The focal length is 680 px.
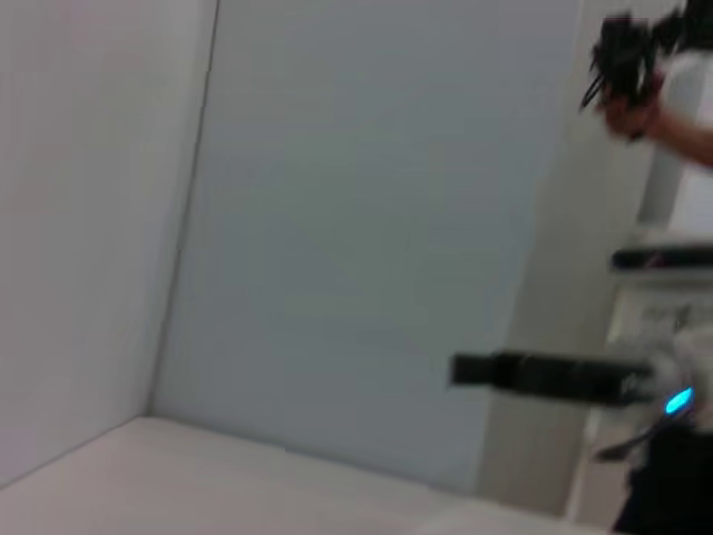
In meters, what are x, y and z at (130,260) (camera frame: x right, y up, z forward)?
(-0.216, 0.011, 0.674)

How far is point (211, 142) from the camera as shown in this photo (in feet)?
2.492

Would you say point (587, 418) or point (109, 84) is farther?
point (587, 418)

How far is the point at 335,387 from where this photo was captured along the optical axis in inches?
30.04

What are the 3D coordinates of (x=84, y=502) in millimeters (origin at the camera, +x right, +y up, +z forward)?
(-212, -186, 549)

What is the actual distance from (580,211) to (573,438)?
625 mm

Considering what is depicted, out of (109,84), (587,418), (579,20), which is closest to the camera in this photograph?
(109,84)

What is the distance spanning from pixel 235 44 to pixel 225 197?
0.167m

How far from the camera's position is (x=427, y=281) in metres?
0.745

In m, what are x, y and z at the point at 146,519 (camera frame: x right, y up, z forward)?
(-0.160, -0.197, 0.540)

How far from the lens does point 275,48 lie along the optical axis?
2.434 feet

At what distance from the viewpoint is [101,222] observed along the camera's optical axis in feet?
1.998

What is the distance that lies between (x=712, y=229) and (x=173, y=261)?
2.217 m

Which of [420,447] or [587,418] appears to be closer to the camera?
[420,447]

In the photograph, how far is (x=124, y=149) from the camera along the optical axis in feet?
2.040

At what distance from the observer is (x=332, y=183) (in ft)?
2.456

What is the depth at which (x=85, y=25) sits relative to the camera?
53.1 cm

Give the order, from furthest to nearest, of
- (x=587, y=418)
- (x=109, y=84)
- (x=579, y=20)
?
(x=587, y=418) → (x=579, y=20) → (x=109, y=84)

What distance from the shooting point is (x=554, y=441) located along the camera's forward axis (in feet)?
5.628

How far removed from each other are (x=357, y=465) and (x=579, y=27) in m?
0.523

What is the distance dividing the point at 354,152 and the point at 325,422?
0.999 feet

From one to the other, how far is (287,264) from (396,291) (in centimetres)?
12.5

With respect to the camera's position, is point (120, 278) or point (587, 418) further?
point (587, 418)
